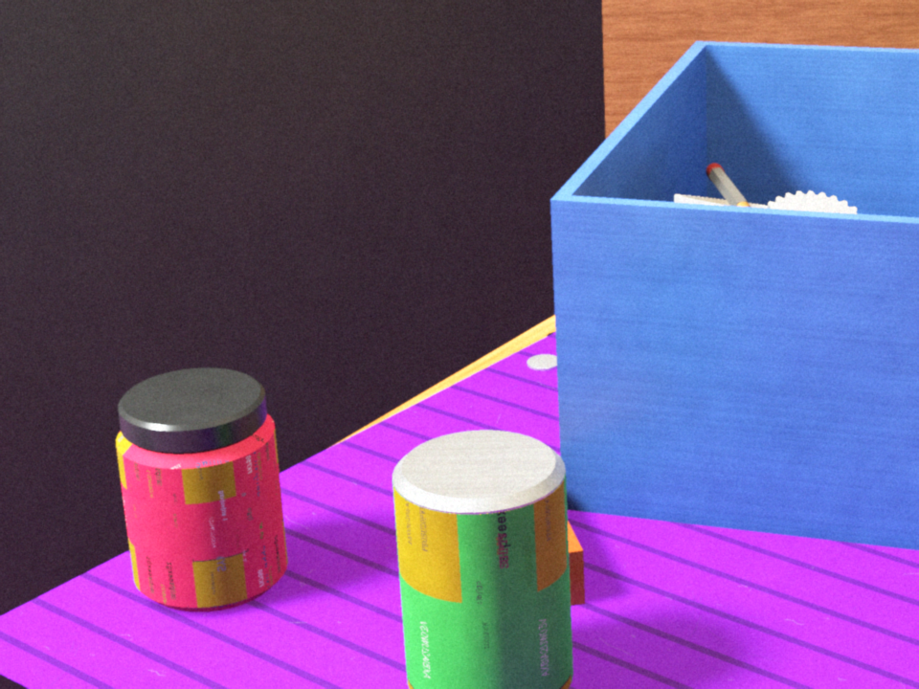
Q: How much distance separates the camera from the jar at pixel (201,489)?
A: about 97.0 centimeters
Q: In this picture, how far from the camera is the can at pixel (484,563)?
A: about 86.3 centimeters
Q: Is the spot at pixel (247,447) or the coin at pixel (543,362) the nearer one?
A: the spot at pixel (247,447)
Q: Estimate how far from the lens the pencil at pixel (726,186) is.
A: about 115.7 centimeters
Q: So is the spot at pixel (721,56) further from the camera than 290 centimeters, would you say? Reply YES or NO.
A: NO
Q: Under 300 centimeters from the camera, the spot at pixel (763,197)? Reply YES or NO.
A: YES
